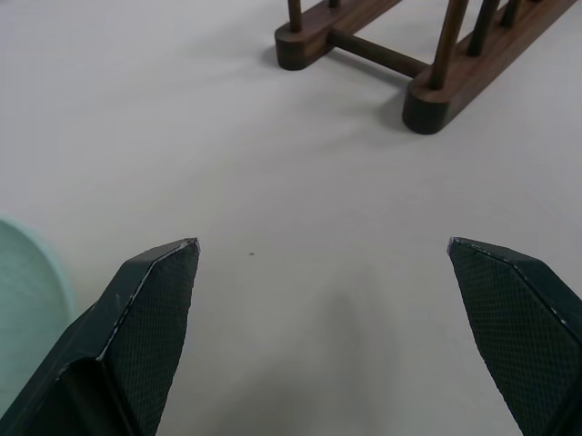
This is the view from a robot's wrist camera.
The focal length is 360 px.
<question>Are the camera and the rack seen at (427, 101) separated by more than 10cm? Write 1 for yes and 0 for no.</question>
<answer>1</answer>
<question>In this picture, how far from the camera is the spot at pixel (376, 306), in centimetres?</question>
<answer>13.7cm</answer>
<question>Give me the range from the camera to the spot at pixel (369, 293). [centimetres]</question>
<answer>14.1cm</answer>
